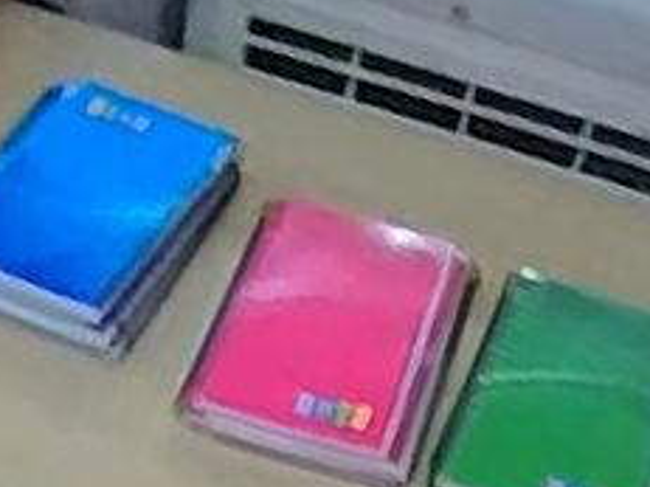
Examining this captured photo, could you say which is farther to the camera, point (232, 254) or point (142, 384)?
point (232, 254)

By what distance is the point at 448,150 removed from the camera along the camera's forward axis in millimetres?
992

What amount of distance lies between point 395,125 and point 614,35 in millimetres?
126

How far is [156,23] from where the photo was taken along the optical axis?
107.1cm

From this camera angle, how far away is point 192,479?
777 millimetres

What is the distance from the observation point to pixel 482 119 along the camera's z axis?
989 mm

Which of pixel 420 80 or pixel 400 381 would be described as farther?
pixel 420 80

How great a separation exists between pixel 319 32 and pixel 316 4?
0.016m

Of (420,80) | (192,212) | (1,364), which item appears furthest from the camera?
(420,80)

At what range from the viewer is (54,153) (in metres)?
0.882

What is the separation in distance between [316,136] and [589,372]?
0.228 meters

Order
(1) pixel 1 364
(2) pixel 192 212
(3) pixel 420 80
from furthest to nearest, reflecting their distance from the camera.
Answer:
(3) pixel 420 80 → (2) pixel 192 212 → (1) pixel 1 364

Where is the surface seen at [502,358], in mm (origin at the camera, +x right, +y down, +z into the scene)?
(76, 50, 834)

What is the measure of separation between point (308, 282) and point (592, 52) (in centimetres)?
19.5

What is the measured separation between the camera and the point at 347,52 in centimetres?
99.3

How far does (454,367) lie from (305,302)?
2.85 inches

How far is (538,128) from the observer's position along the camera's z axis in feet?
3.233

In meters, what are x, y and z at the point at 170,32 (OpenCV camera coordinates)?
(-0.086, -0.117, 1.074)

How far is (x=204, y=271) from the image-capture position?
0.881m

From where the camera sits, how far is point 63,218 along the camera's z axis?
85.3cm

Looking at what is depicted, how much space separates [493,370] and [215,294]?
0.424 feet

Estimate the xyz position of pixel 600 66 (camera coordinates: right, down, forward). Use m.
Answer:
(0.133, -0.086, 0.950)
